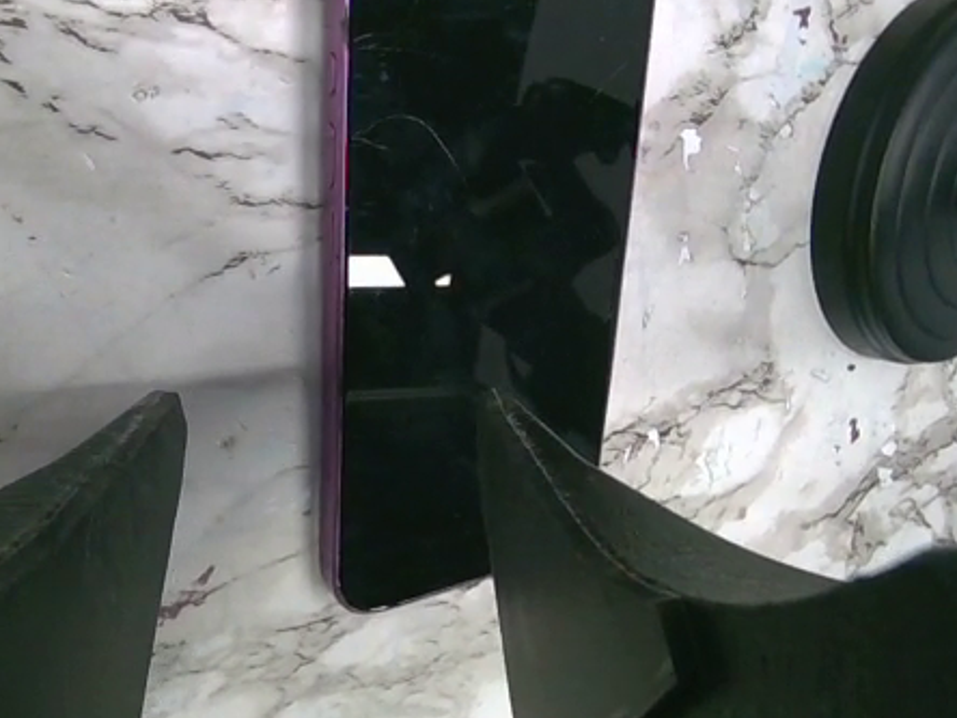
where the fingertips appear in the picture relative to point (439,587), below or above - above
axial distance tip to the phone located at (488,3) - 6 cm
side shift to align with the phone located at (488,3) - right: 3 cm
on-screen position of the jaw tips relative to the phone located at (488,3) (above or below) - below
